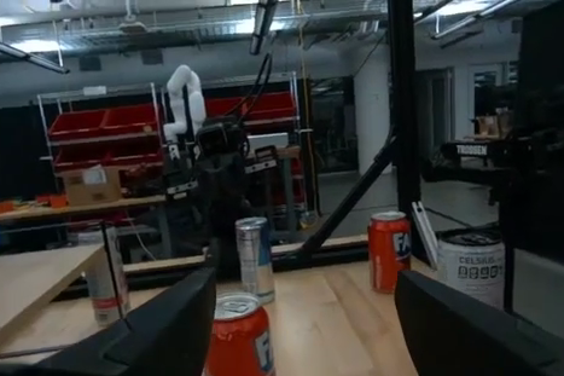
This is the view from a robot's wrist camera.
fingertips to the red can at (242, 361) along approach axis (cm):
17.3
alignment offset from the gripper's centerline to the red can at (242, 361) (cm):
left by 3.8; down by 16.8
